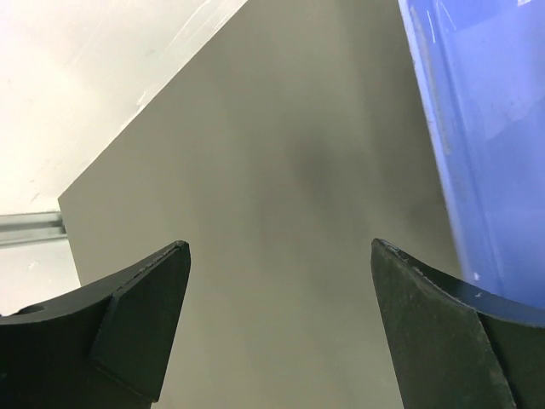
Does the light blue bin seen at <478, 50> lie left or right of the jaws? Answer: Right.
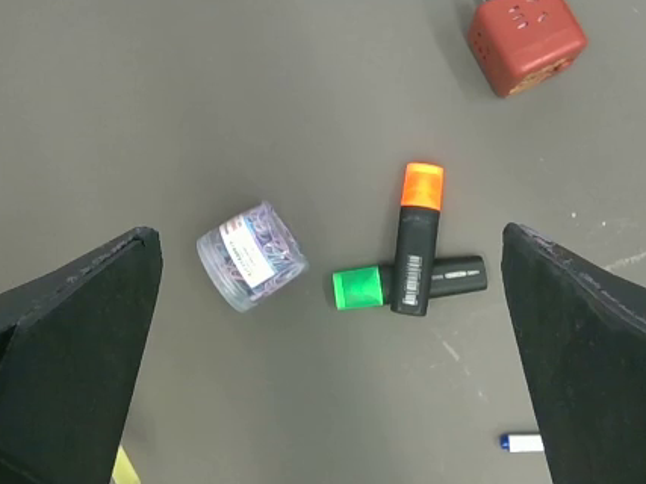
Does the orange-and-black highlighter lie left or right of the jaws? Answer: Right.
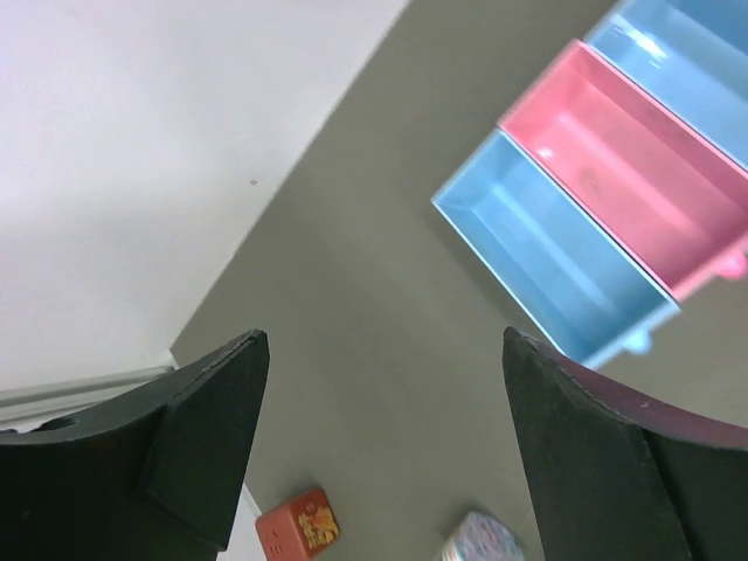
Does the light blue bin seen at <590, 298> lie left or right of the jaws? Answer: Right.
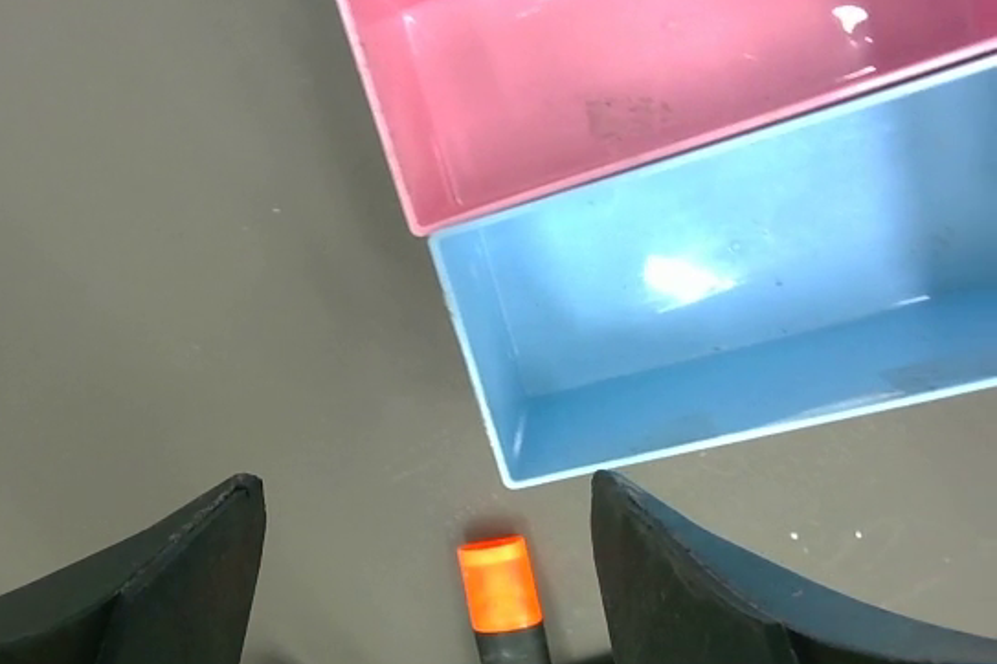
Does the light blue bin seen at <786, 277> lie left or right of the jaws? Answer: Right.
